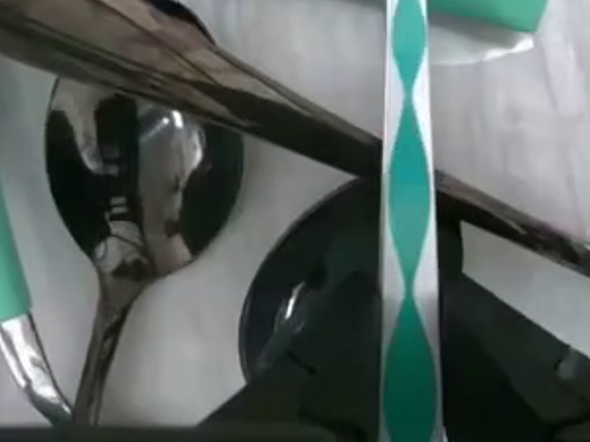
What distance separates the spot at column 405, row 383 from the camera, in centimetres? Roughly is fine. 9 centimetres
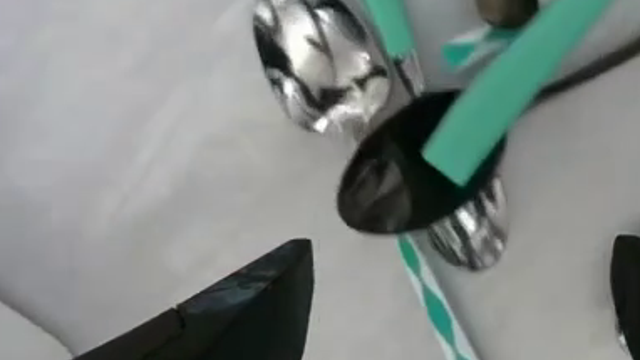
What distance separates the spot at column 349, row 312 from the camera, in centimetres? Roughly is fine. 23 centimetres
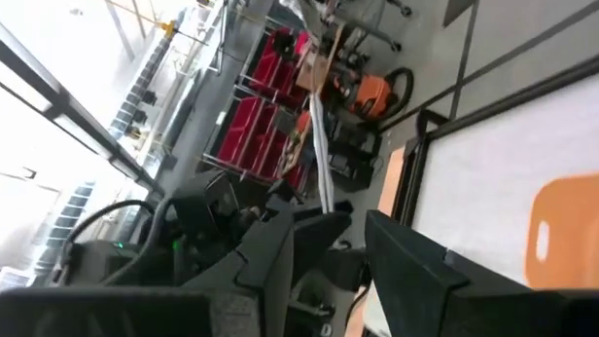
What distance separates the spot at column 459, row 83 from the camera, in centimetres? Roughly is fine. 232 centimetres
